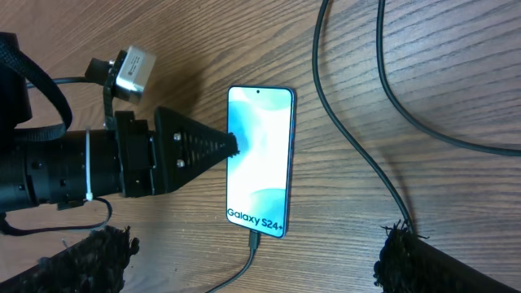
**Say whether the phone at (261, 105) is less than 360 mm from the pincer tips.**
yes

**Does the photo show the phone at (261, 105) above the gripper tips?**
yes

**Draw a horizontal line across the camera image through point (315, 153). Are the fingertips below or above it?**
below

